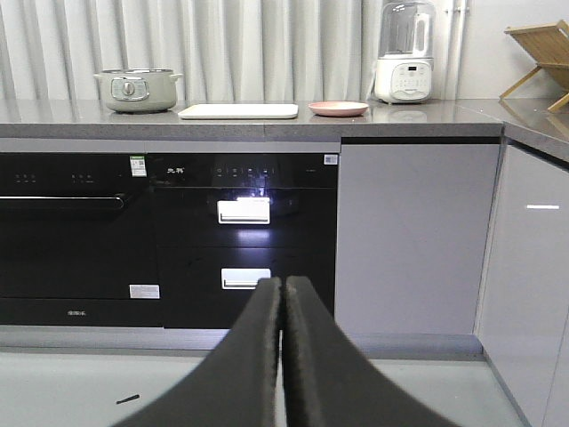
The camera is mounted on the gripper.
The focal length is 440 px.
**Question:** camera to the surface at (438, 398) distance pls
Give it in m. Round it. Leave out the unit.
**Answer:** 1.36

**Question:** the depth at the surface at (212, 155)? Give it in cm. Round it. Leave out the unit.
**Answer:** 133

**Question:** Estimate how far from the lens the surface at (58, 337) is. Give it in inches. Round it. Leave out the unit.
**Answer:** 62

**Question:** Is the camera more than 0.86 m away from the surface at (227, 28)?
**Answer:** Yes

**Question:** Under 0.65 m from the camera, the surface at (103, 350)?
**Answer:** No

